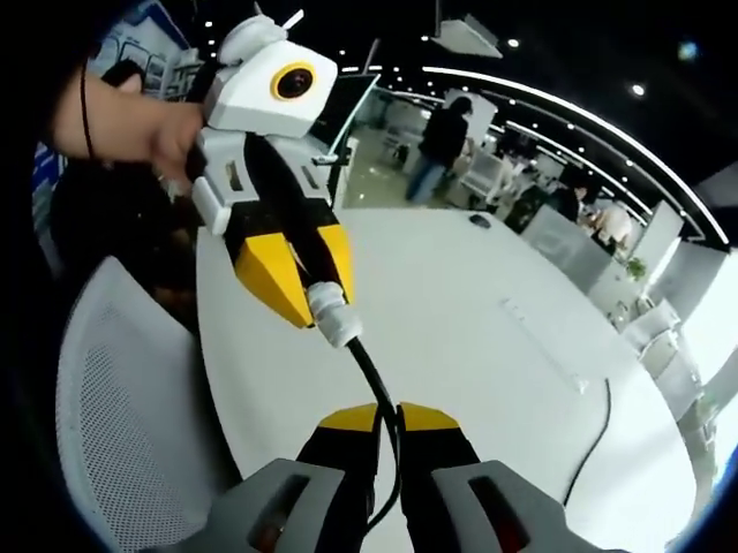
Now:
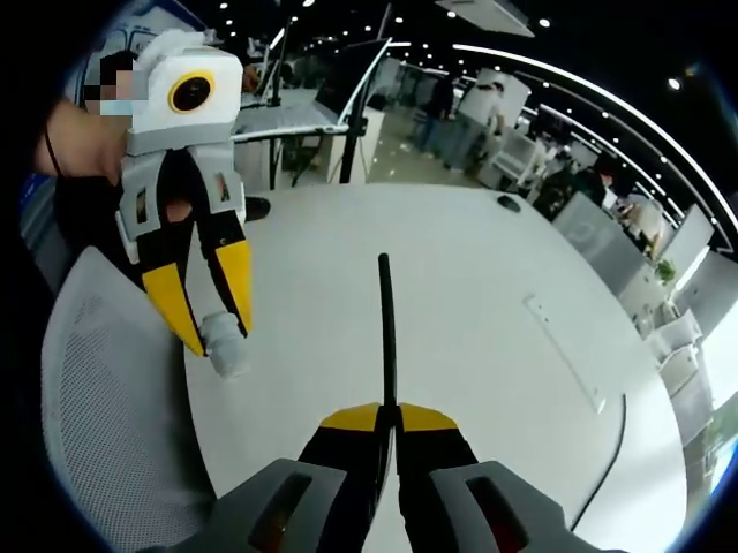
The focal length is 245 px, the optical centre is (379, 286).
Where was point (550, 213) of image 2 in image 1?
[519, 227]
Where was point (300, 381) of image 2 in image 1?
[321, 380]
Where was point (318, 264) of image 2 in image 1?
hidden
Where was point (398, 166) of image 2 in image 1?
[368, 190]
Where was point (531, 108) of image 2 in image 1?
[497, 126]
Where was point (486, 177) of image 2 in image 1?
[455, 197]
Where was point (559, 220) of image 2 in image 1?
[528, 232]
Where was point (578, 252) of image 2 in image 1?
[549, 261]
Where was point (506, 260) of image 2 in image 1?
[481, 271]
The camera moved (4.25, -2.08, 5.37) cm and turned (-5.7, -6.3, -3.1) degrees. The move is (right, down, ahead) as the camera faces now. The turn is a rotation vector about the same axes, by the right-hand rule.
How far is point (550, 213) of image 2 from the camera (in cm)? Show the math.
Same point in image 1: (519, 227)
Lens distortion: too large to triangulate
Estimated depth ≈ 198.2 cm
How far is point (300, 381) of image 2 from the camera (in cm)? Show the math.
Same point in image 1: (321, 380)
Lens distortion: too large to triangulate
Estimated depth ≈ 24.9 cm
